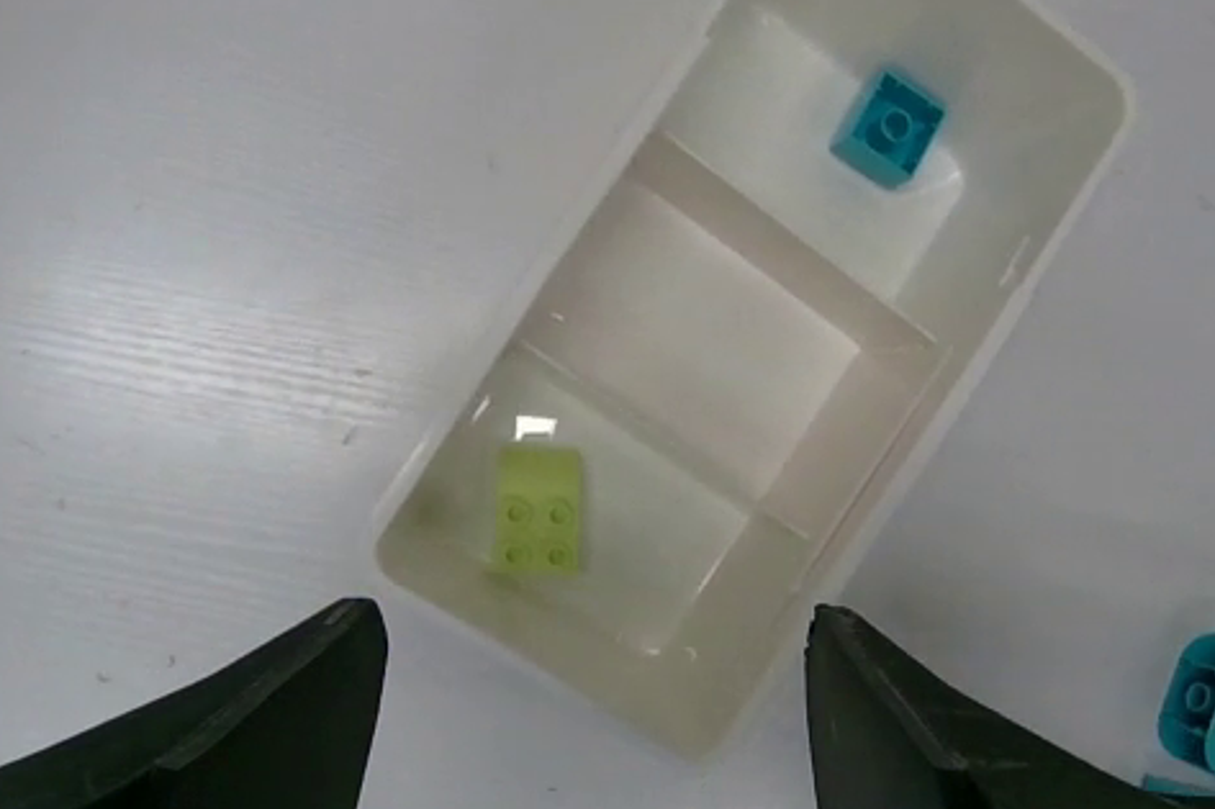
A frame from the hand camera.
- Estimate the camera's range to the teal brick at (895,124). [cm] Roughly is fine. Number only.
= 40
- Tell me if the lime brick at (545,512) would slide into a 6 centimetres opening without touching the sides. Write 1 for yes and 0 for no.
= 1
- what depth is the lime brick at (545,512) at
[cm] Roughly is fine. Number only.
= 39
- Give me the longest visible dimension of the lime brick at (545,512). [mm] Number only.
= 50
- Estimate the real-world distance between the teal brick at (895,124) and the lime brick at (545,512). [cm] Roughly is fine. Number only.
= 21
